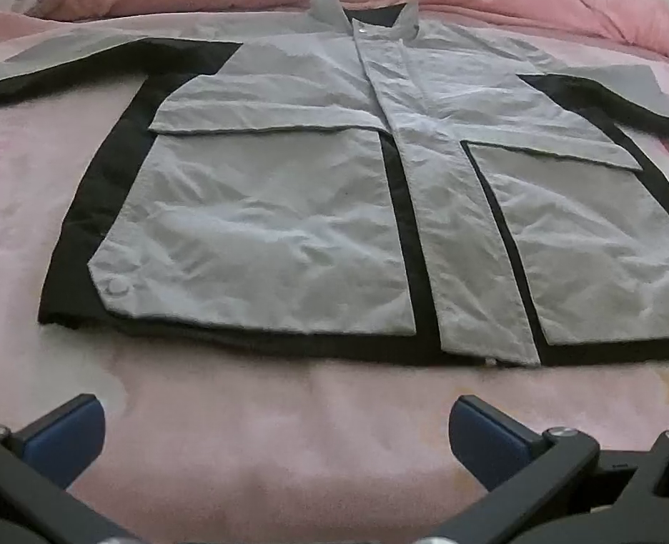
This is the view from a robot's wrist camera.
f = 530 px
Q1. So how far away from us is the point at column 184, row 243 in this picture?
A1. 0.316 meters

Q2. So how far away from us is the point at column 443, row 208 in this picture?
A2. 0.345 meters

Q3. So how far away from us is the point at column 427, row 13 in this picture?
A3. 0.895 meters

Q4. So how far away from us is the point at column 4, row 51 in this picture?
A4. 0.595 meters

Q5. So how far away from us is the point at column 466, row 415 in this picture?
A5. 0.131 meters

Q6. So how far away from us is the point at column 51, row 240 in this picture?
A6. 0.317 meters

